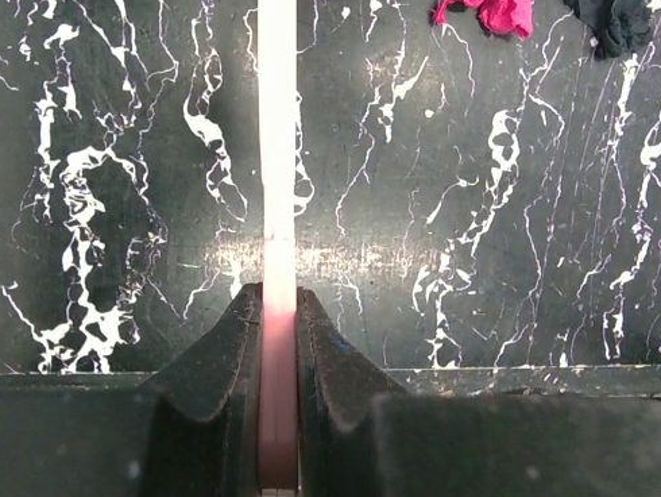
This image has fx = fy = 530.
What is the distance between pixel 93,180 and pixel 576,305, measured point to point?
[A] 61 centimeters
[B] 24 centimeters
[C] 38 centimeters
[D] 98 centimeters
C
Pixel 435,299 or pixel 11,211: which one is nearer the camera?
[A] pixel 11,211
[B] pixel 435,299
A
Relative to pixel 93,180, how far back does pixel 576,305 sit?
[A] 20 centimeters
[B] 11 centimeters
B
